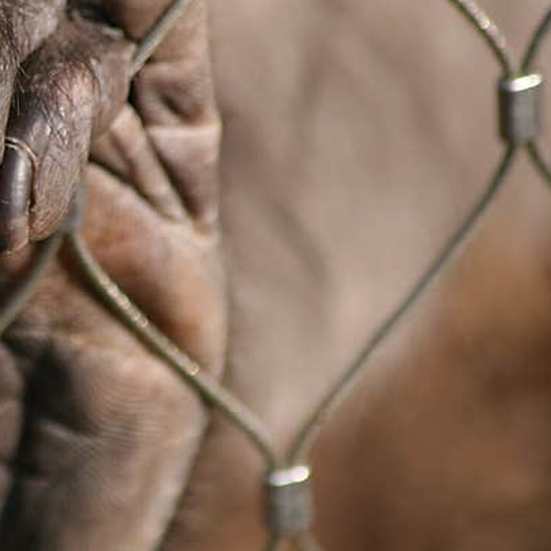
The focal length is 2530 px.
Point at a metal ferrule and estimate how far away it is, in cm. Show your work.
Location: (520, 108)
Endpoints: (514, 143), (524, 74)
Apparent size = √((524 − 514)² + (143 − 74)²) = 70 px
Physical size ≈ 1.2 cm
Depth = focal length × physical size ÷ apparent size = 2530 × 1.2 ÷ 70 = 43.4 cm
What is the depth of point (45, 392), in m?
0.425
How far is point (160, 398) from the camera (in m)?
0.426
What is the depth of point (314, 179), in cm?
47.6
